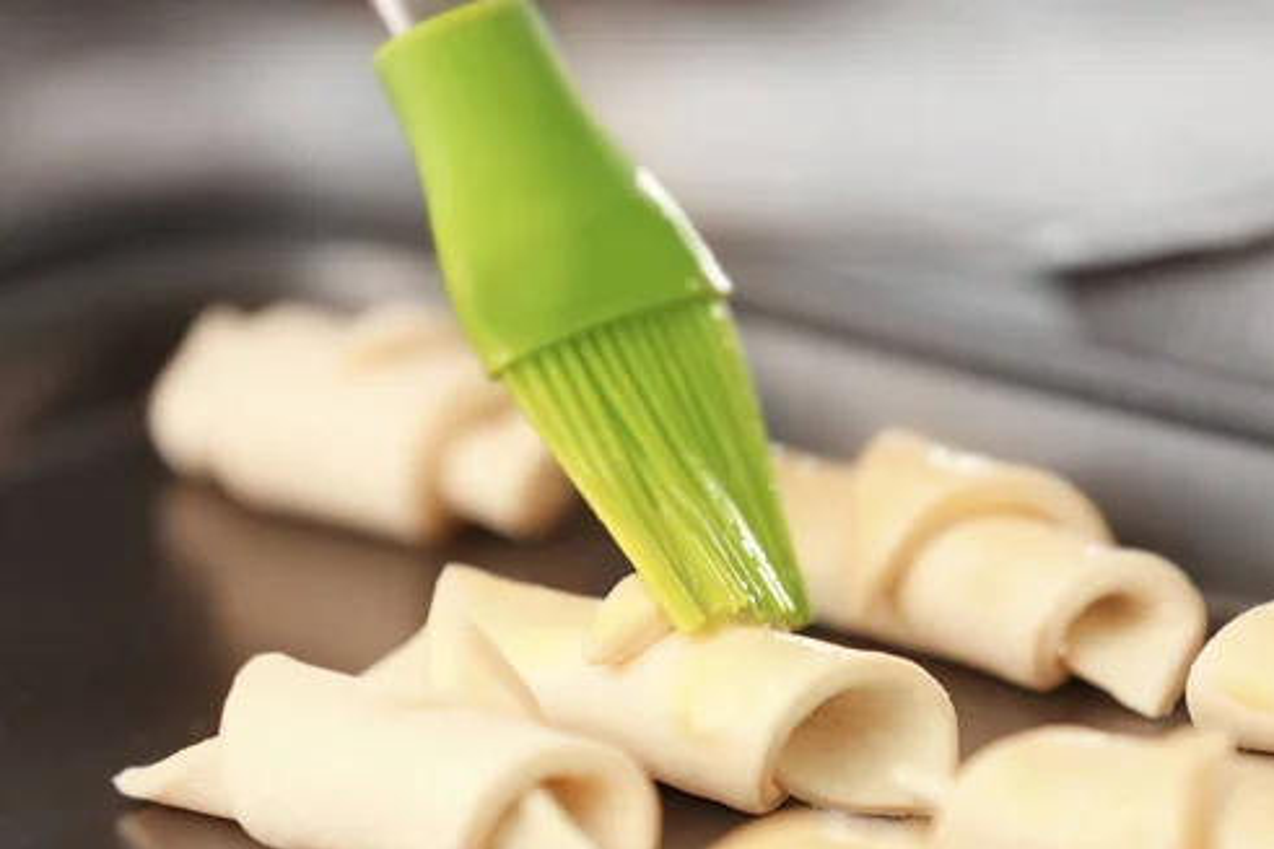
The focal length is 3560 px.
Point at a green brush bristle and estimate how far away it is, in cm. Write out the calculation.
Pixel: (673, 460)
Endpoints: (598, 328), (771, 624)
Size in pixels = sqrt((771 - 598)^2 + (624 - 328)^2) = 343 px
Physical size ≈ 4.0 cm
Depth = focal length * physical size / size in pixels = 3560 * 4.0 / 343 = 41.5 cm
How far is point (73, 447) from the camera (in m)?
0.534
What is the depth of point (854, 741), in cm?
40.9
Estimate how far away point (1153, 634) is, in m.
0.430
